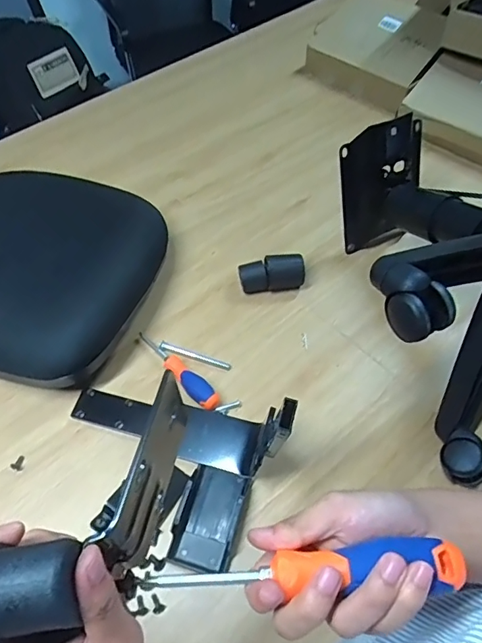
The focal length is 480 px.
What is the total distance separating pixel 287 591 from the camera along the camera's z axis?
0.849 ft

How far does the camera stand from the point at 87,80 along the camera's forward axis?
137.1cm

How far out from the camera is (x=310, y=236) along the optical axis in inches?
37.72

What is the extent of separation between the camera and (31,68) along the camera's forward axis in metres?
1.274

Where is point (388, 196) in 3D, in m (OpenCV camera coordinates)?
(0.243, -0.205, 0.789)

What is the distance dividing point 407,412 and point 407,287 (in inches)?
13.01

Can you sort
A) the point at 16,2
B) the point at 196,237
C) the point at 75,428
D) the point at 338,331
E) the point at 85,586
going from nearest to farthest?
the point at 85,586 < the point at 75,428 < the point at 338,331 < the point at 196,237 < the point at 16,2

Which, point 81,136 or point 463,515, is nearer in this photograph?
point 463,515

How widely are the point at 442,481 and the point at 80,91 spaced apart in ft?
4.355

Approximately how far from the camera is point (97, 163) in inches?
42.38

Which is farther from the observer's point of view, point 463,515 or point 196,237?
point 196,237

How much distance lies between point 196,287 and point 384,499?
24.03 inches

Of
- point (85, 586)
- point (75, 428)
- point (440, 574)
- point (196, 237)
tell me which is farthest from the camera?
point (196, 237)

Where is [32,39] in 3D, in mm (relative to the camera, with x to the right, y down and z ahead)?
(-548, -742, 1261)

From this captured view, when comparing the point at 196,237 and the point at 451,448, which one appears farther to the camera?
the point at 196,237

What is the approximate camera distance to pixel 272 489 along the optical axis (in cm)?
65.4

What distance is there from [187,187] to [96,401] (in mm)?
515

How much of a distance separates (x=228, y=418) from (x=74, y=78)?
1.123 m

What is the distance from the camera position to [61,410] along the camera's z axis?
2.397 ft

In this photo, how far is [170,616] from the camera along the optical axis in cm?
57.3

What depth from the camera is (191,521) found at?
2.070 ft

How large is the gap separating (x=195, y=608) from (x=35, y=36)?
1.382 meters

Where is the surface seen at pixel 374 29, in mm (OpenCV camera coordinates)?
(328, -712, 1172)
